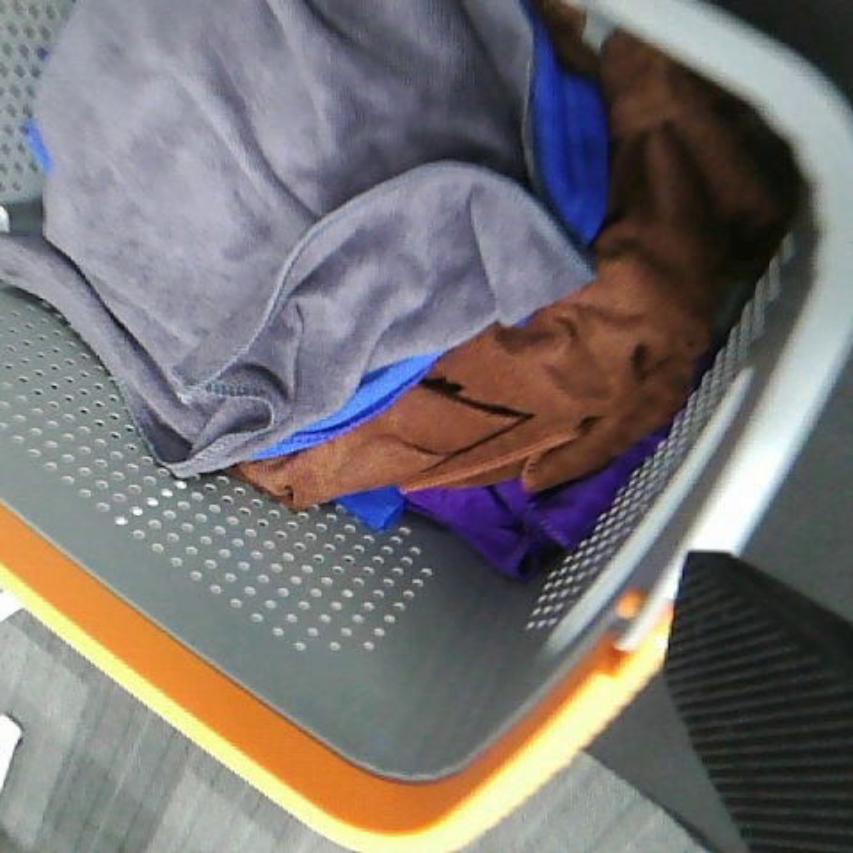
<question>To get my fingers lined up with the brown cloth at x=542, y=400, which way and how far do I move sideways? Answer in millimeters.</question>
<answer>88 right</answer>
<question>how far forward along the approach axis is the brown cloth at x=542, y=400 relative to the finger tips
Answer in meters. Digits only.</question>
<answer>0.212</answer>
